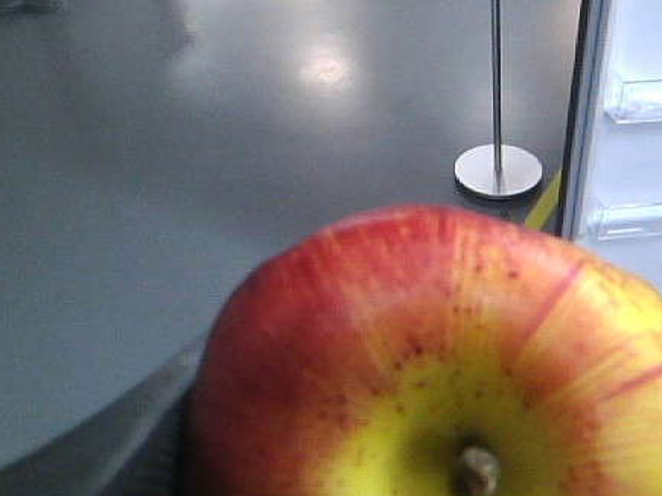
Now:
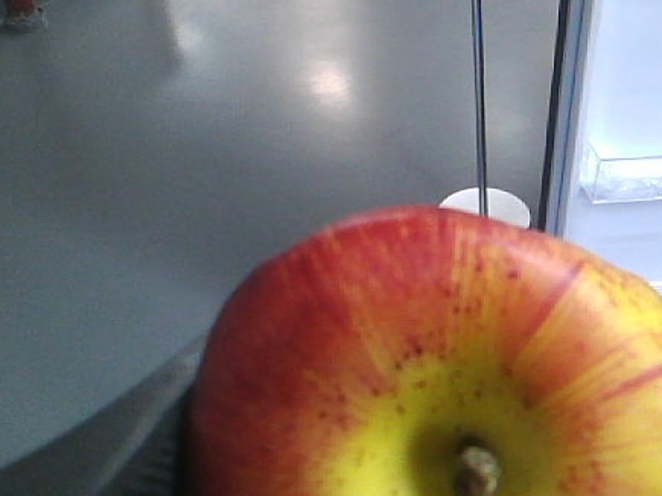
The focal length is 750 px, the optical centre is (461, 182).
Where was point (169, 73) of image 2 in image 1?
[180, 48]
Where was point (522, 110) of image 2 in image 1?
[527, 76]
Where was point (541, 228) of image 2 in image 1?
[567, 154]
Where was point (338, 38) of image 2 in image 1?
[346, 14]
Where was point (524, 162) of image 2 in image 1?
[532, 123]
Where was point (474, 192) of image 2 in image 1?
[488, 148]
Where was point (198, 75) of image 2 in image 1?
[208, 50]
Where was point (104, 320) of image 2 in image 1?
[153, 265]
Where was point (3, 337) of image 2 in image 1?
[60, 281]
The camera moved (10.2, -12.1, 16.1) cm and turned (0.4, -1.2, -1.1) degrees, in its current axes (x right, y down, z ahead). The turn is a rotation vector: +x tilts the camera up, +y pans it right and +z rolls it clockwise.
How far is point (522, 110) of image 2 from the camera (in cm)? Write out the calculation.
Match in image 1: (527, 76)
Lens distortion: small
Without the rotation = (527, 76) rotated by (-0.4, 1.2, 1.1) degrees = (545, 83)
Disparity in y = 83 - 110 = -27 px
Pixels from centre = 83 - 182 = -99 px
Depth = (focal length * move down - pixels from centre * move ahead) / disparity = (750 * (-12.1) - (-99) * 16.1) / (-27) = (-9075 - (-1593.9)) / (-27) = -7481.1 / (-27) = 277.1 cm
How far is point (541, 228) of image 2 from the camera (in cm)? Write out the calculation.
Match in image 1: (567, 154)
Lens distortion: small
Without the rotation = (567, 154) rotated by (-0.4, 1.2, 1.1) degrees = (584, 161)
Disparity in y = 161 - 228 = -67 px
Pixels from centre = 161 - 182 = -21 px
Depth = (focal length * move down - pixels from centre * move ahead) / disparity = (750 * (-12.1) - (-21) * 16.1) / (-67) = (-9075 - (-338.1)) / (-67) = -8736.9 / (-67) = 130.4 cm
